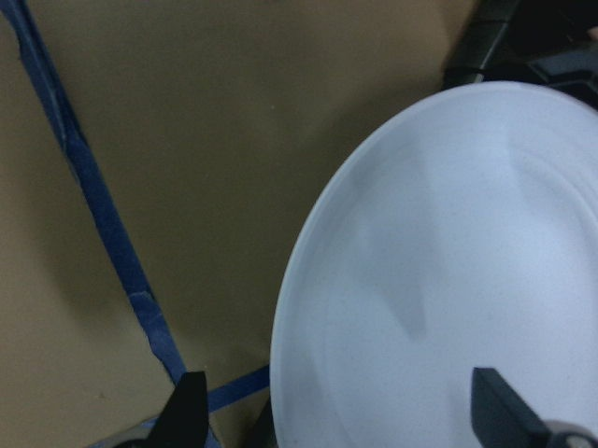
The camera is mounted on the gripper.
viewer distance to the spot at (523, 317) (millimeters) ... 203
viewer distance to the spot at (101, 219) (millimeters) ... 175
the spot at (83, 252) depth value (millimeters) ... 175
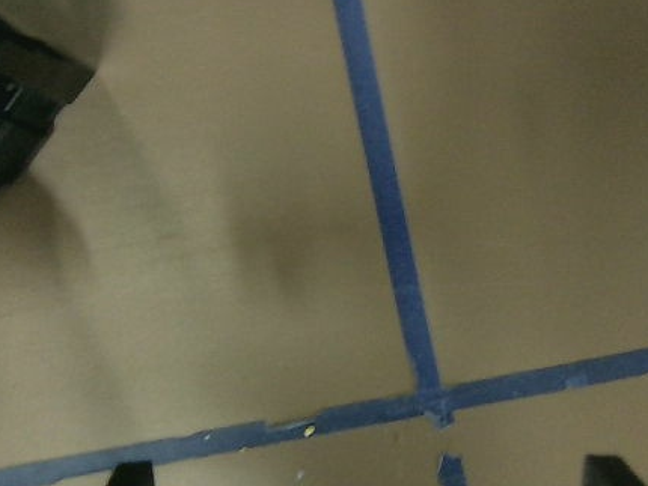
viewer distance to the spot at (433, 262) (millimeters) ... 255
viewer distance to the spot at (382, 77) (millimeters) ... 245
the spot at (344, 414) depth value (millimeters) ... 262
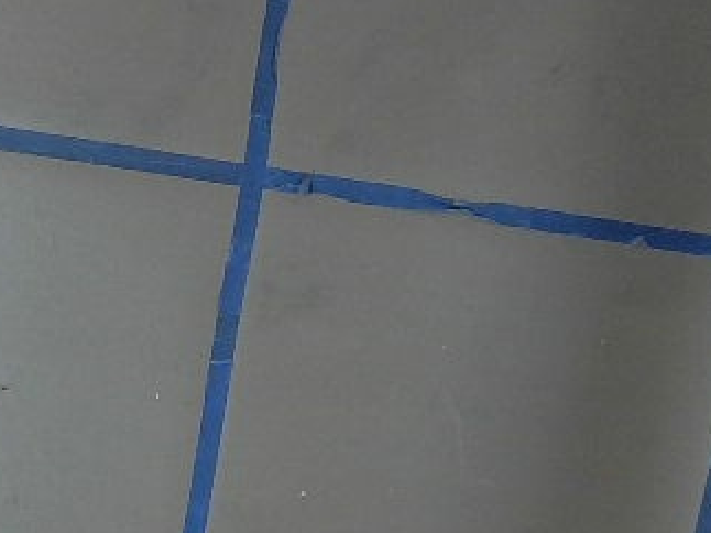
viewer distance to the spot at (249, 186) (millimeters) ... 443
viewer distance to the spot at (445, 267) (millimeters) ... 463
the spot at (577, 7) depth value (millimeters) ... 450
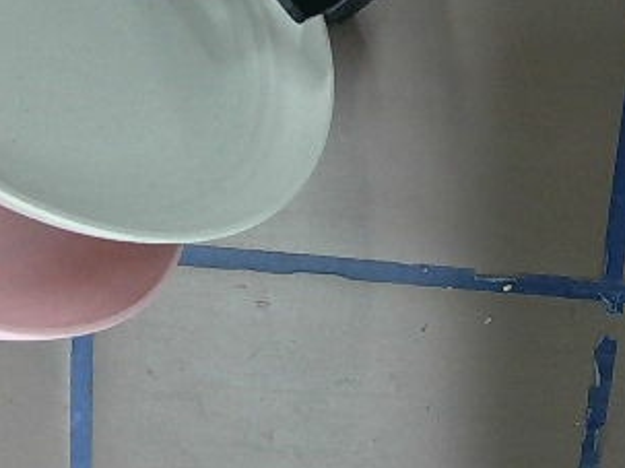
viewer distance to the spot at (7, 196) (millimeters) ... 263
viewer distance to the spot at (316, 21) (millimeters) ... 379
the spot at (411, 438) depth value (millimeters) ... 456
